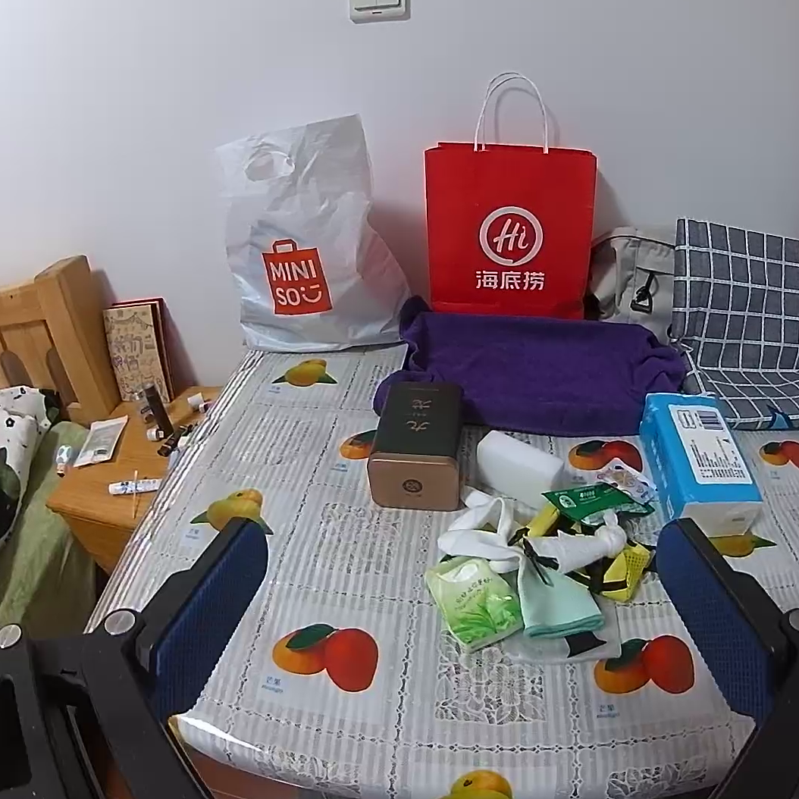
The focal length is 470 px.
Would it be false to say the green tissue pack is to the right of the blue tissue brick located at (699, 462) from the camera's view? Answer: Yes.
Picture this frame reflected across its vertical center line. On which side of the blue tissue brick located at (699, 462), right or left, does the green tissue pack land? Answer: Right.
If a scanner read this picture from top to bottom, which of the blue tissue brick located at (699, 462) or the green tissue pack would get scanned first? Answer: The blue tissue brick.
